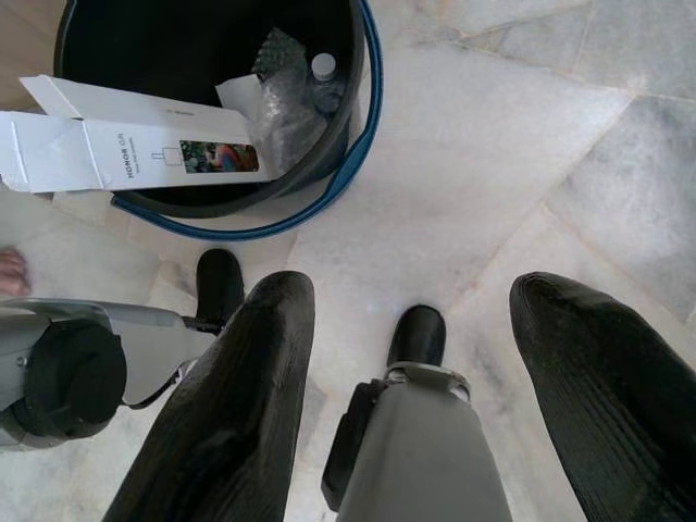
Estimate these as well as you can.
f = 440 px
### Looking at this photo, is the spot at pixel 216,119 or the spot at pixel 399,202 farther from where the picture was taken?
spot at pixel 399,202

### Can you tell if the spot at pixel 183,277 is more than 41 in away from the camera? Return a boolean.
False

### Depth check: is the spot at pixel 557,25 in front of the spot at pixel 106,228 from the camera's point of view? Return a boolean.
True

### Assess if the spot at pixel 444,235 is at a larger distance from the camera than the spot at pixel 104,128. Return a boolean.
True

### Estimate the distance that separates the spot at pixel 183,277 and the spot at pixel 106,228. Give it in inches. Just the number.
5.8

